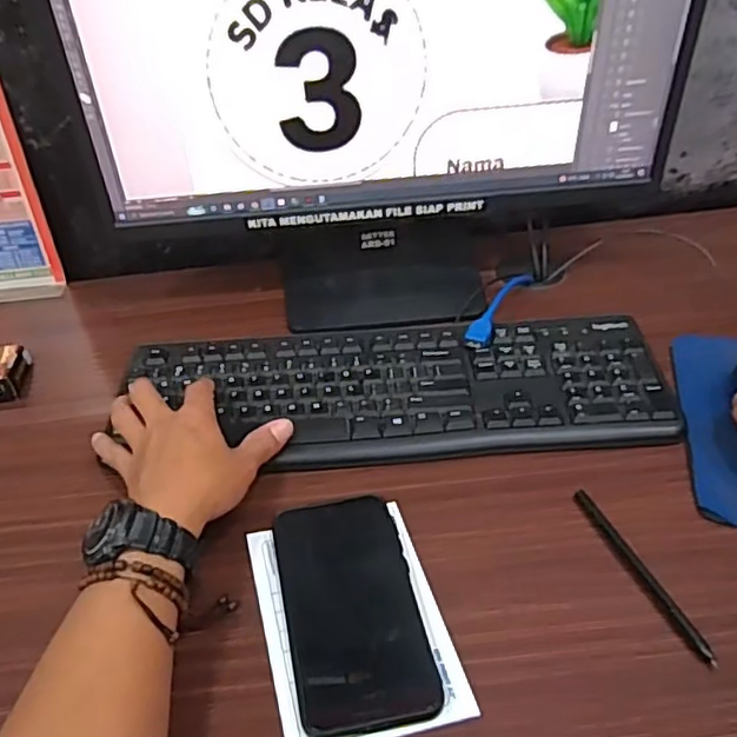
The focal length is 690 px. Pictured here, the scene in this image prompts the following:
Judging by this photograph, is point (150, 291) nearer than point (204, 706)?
No

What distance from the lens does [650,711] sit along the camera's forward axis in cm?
36.0

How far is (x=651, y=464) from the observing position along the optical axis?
1.655ft

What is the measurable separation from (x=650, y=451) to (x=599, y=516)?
0.254 ft

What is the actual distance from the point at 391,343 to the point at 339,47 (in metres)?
0.231

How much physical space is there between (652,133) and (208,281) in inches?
17.27

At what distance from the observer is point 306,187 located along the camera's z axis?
0.647 meters

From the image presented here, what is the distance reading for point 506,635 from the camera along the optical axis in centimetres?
40.0

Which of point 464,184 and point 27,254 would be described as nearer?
point 464,184

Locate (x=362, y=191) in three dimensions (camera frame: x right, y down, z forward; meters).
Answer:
(-0.008, -0.150, 0.653)

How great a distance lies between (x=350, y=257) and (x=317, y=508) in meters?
0.334

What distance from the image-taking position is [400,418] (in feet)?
1.741

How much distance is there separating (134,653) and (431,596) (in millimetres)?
183

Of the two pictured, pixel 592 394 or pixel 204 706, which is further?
pixel 592 394

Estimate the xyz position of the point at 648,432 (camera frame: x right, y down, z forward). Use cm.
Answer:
(20.3, 5.2, 51.9)

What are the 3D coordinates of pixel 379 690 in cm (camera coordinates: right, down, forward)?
(0.6, 18.0, 36.2)

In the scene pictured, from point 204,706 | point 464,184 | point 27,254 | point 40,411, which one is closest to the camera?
point 204,706

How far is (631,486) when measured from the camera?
48.6 centimetres

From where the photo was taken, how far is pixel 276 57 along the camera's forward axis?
23.18 inches

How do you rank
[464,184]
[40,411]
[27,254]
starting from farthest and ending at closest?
1. [27,254]
2. [464,184]
3. [40,411]

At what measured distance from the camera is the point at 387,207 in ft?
2.180

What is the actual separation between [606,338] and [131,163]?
0.431m

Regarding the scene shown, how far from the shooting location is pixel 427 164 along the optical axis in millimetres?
645
